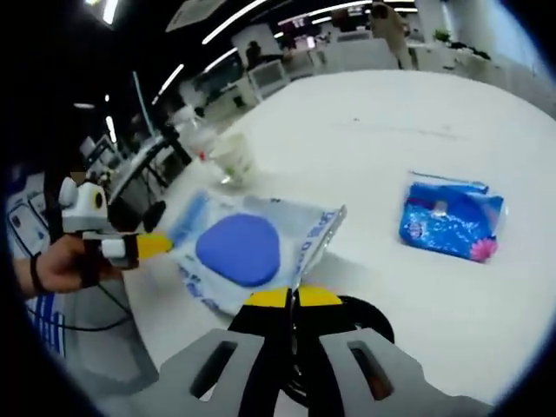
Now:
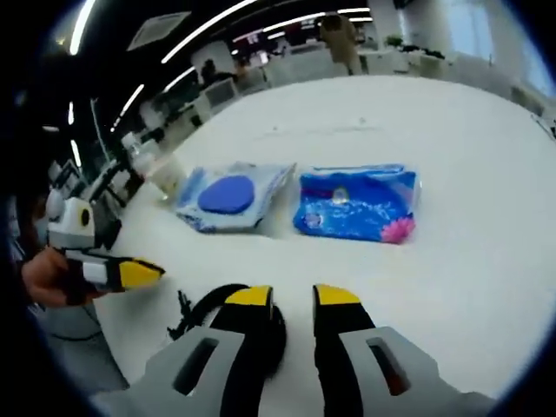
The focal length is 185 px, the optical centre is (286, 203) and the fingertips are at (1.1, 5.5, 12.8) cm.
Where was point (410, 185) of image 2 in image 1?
[497, 208]
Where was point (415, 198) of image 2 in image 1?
[501, 222]
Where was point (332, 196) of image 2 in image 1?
[433, 208]
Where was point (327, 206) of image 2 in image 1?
[428, 217]
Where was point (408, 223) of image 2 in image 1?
[492, 244]
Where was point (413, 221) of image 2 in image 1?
[495, 243]
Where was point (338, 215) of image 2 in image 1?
[438, 228]
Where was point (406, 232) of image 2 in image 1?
[489, 252]
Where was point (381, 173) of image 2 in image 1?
[473, 191]
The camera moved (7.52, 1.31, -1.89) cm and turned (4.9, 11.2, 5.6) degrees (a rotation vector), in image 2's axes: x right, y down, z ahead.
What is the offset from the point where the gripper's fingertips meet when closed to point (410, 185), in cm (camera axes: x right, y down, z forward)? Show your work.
Match in image 1: (497, 208)
Lens distortion: too large to triangulate
Depth by eye ≈ 15.1 cm
Right of the camera ≈ 12.2 cm
Down from the camera ≈ -1.8 cm
Offset = (right, down, depth) - fingertips = (12.2, -1.8, 15.1) - (1.1, 5.5, 12.8) = (11.1, -7.3, 2.3) cm
Between the fingers? no
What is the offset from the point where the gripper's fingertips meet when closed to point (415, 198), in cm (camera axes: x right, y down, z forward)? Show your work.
Match in image 1: (501, 222)
Lens distortion: large, but it has little effect on this depth
Without the rotation = (501, 222) rotated by (-4.9, -11.2, -5.6) degrees = (433, 217)
Disparity in y = 217 - 198 = 19 px
Pixels from centre = 217 - 203 = 14 px
Depth = (focal length · move down - pixels from centre · move ahead) / disparity = (185 · 1.31 - 14 · (-1.89)) / 19 = (242.35 - (-26.46)) / 19 = 268.81 / 19 = 14.1 cm
Right of the camera ≈ 12.0 cm
Down from the camera ≈ -0.5 cm
Offset = (right, down, depth) - fingertips = (12.0, -0.5, 14.1) - (1.1, 5.5, 12.8) = (10.9, -6.0, 1.3) cm
Between the fingers? no
